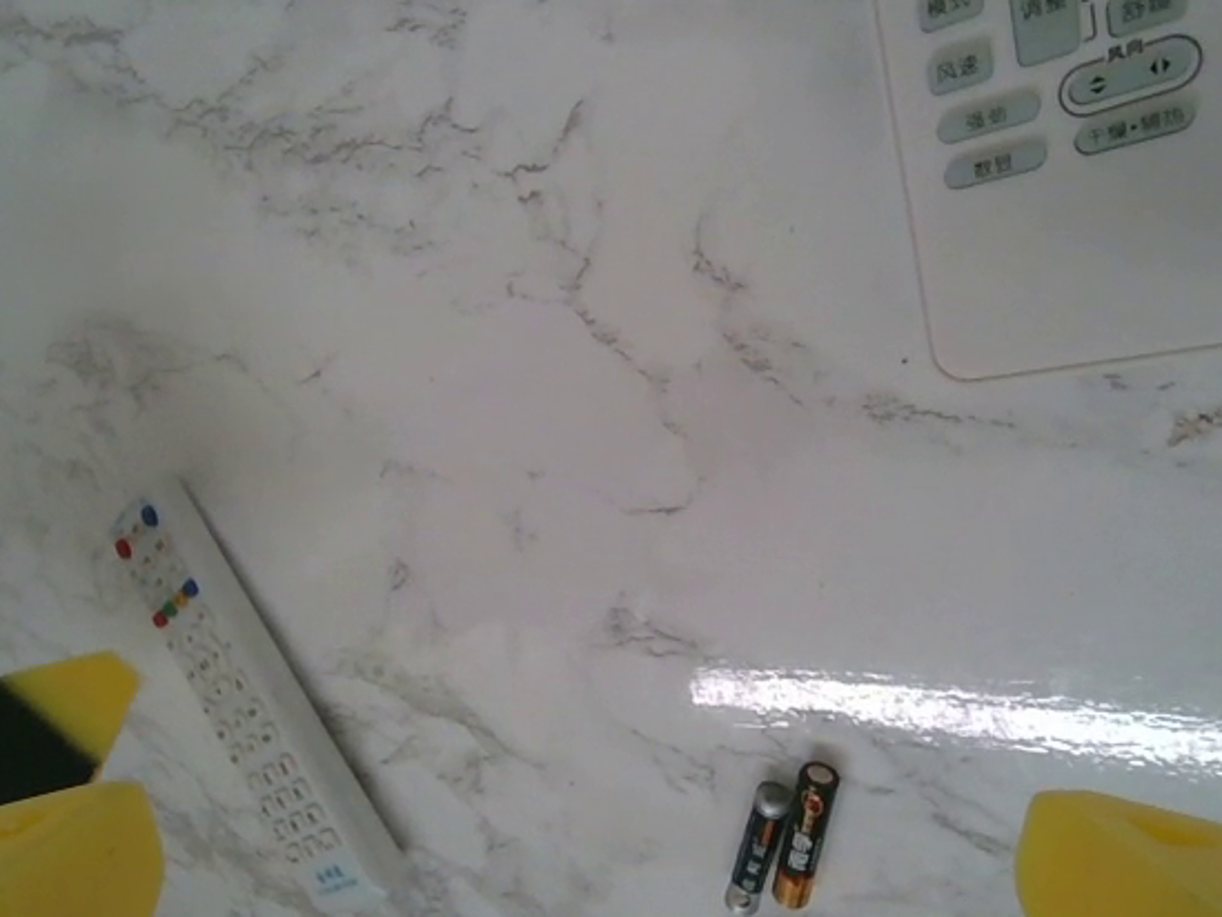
Which side edge of the image is the battery located at column 818, row 784 not nearer to than the white remote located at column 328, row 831, left or right?
Answer:
Left.
With the photo rotated by one half turn, is the white remote to the left or right of the battery located at column 818, row 784?
Answer:
Right.
